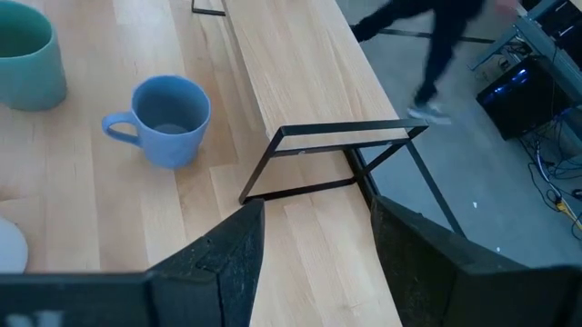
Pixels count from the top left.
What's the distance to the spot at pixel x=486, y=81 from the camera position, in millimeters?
approximately 2962 millimeters
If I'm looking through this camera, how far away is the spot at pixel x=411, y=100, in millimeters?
approximately 2316 millimeters
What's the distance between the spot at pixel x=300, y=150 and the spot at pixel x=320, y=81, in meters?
approximately 0.111 meters
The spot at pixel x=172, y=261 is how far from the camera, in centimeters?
approximately 6.3 centimeters
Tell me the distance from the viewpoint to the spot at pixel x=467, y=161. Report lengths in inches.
approximately 86.4 inches
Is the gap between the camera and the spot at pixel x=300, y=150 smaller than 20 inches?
yes
